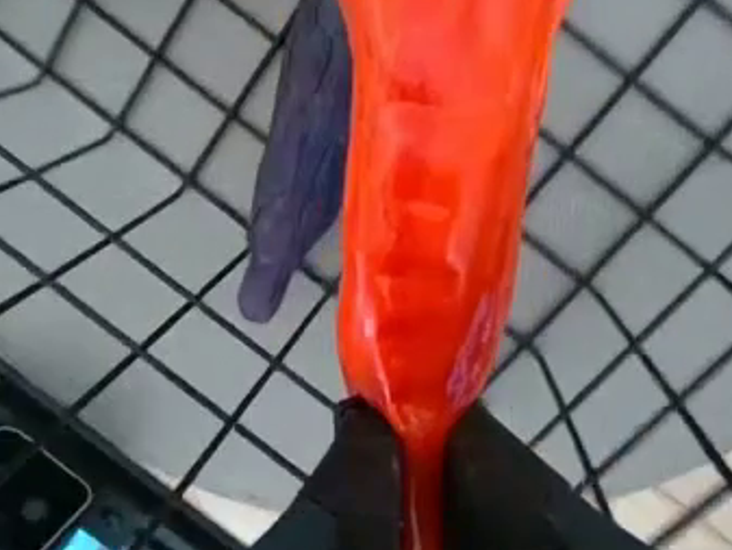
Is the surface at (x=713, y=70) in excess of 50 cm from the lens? no
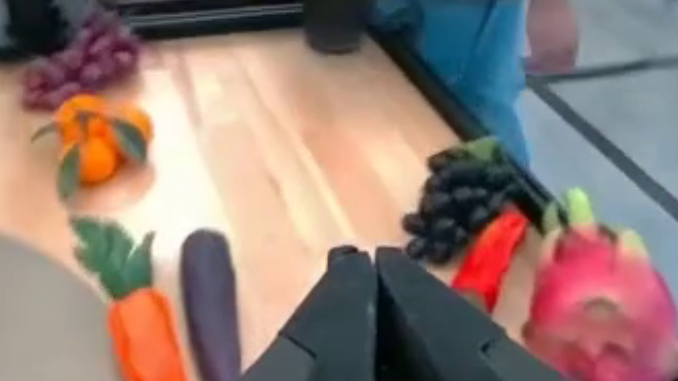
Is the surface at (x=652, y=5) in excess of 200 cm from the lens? yes
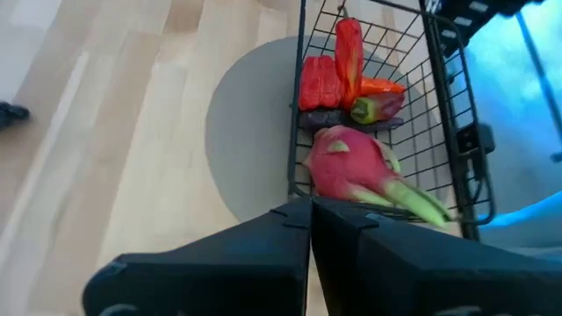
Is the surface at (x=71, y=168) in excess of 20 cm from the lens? yes
